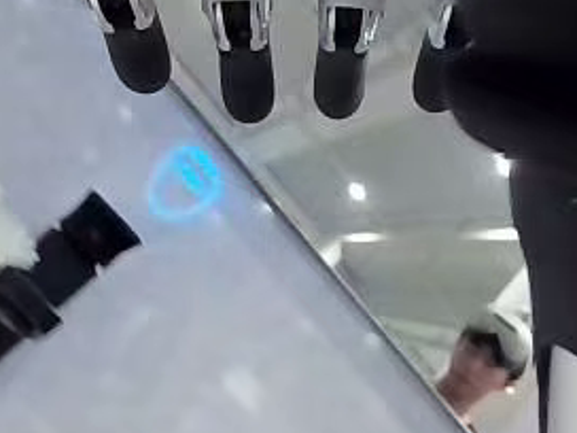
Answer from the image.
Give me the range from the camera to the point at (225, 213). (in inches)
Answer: About 19.3 inches
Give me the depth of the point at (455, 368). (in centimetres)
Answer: About 55.0 centimetres
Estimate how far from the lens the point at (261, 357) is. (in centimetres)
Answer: About 49.1 centimetres
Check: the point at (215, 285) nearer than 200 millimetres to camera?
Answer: No
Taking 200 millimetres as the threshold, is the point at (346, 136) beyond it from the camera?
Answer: Yes
